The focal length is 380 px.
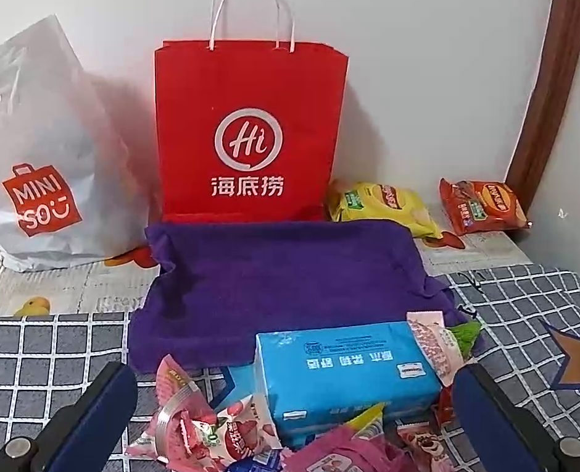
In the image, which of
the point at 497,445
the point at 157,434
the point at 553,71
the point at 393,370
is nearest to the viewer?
the point at 497,445

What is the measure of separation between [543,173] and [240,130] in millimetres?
627

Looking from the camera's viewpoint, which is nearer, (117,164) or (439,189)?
(117,164)

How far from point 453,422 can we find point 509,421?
1.024 feet

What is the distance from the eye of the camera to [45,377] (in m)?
0.31

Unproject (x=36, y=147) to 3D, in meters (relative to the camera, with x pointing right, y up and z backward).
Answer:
(-0.282, 0.102, -0.347)

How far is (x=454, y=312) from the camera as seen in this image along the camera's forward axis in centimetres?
40.5

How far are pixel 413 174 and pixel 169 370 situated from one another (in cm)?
55.5

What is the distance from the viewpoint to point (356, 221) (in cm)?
55.5

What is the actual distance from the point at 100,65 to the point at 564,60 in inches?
31.38

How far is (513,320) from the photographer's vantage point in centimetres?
45.1

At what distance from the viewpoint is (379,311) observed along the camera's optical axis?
442mm

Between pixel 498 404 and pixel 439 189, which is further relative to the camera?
pixel 439 189

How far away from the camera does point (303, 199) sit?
52.3cm

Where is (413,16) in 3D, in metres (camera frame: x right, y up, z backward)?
(0.189, 0.345, -0.500)

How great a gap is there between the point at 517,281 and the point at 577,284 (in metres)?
0.17

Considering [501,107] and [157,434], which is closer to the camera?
[157,434]

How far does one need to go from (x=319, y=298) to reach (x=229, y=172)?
19.7cm

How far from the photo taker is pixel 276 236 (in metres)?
0.53

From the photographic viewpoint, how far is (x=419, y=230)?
0.58 meters

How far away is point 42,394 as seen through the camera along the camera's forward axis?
297mm

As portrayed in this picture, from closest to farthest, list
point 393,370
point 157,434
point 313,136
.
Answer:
1. point 157,434
2. point 393,370
3. point 313,136

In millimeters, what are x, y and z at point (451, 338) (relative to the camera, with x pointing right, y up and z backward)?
(156, -98, -334)
